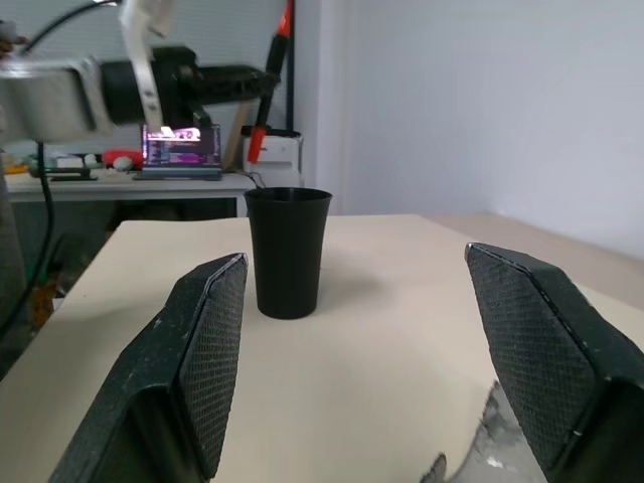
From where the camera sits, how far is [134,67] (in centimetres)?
29.3

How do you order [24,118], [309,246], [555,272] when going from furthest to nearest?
1. [309,246]
2. [24,118]
3. [555,272]

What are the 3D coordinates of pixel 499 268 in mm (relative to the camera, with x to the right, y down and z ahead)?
(39, 6, 86)

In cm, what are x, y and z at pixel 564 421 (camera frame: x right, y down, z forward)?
(3.9, 2.9, 6.4)

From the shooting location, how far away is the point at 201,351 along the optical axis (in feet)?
0.22

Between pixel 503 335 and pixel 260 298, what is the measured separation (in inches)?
12.92

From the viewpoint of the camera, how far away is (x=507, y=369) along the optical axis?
82 millimetres

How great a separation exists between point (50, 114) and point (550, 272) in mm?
331

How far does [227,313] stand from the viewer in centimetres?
8.3

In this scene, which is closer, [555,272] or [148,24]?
[555,272]

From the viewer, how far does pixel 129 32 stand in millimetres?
291

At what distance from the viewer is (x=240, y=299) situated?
0.10 metres

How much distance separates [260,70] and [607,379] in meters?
0.34

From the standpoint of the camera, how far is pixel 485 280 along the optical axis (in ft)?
0.30

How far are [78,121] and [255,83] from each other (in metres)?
0.14

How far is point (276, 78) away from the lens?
0.34 metres

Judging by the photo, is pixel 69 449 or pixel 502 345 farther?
pixel 502 345

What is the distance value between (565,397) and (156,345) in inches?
2.61

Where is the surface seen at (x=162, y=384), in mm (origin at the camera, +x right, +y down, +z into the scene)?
(-23, 21, 57)

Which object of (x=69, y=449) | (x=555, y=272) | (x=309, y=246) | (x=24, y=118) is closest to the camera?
(x=69, y=449)

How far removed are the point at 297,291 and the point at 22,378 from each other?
0.22 m

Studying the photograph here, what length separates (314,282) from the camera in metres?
0.39

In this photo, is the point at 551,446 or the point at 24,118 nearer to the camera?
the point at 551,446
